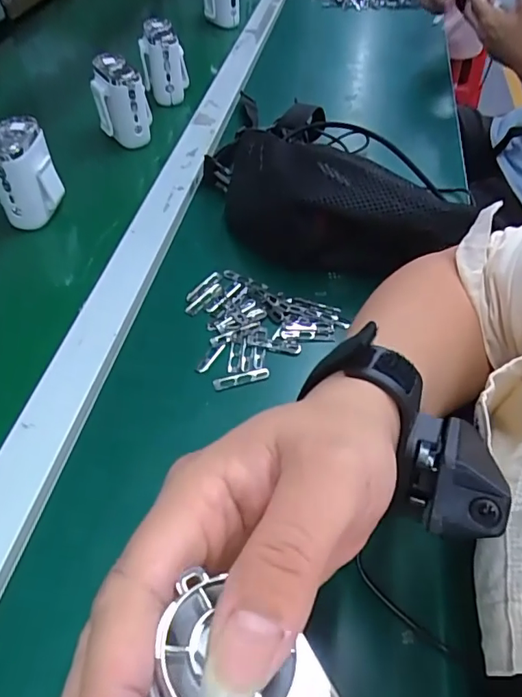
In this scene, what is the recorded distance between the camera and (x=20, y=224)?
1.649 feet

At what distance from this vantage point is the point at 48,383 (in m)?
0.384

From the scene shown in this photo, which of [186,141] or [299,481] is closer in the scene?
[299,481]

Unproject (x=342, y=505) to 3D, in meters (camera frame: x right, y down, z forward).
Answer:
(0.022, 0.042, 0.138)

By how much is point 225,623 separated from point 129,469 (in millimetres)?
235

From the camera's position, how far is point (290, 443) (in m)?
0.153

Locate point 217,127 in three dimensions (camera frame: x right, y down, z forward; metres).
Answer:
(-0.054, -0.278, 0.637)

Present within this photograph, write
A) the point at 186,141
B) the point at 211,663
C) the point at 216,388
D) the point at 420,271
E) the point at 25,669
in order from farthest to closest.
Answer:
the point at 186,141, the point at 216,388, the point at 420,271, the point at 25,669, the point at 211,663

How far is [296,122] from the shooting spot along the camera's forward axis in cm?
54.6

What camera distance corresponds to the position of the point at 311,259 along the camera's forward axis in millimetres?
458

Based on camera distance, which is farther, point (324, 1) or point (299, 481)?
point (324, 1)

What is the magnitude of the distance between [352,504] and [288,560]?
0.081 ft

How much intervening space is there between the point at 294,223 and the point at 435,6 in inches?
20.79

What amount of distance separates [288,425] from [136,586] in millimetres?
62

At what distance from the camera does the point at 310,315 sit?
43.4 centimetres

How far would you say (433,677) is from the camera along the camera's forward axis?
26.8cm

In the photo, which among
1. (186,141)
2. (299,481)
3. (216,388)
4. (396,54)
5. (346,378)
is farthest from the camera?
(396,54)

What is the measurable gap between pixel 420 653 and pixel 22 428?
0.938ft

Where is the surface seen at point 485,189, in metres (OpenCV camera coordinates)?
(0.386, -0.274, 0.860)

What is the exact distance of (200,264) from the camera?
0.468 metres

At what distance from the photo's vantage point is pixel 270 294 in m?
0.446

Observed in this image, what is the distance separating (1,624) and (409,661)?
0.711 ft

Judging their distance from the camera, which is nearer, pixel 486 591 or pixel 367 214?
pixel 486 591
